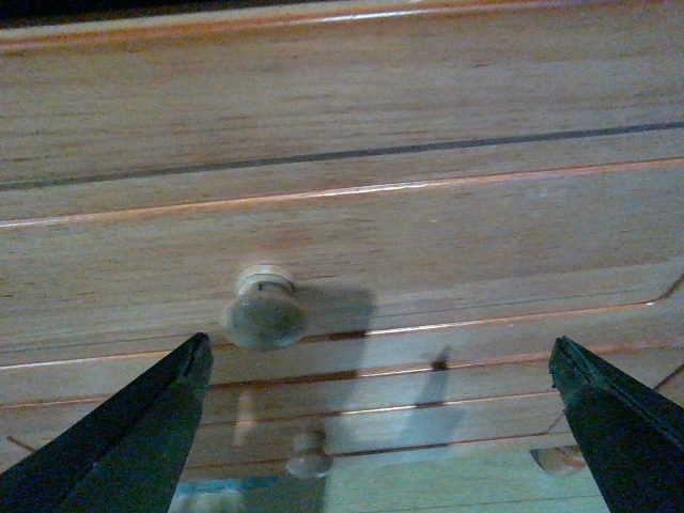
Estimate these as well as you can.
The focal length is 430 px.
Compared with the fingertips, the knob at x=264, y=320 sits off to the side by 3 centimetres to the left.
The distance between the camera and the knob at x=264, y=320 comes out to 11 centimetres.
